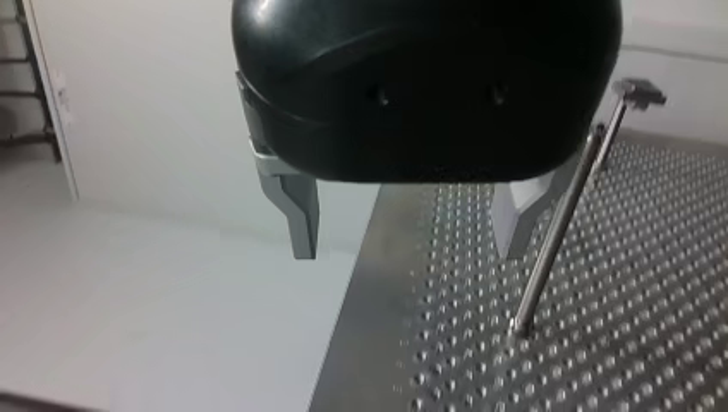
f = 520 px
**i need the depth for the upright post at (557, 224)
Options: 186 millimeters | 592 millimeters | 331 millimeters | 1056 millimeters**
331 millimeters

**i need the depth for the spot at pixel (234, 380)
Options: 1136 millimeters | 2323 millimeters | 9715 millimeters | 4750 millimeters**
1136 millimeters

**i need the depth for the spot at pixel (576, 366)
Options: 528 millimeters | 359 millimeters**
359 millimeters

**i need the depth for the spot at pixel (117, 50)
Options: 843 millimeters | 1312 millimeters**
1312 millimeters

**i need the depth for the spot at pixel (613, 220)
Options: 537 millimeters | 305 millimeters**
537 millimeters

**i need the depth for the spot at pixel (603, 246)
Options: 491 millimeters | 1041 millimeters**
491 millimeters

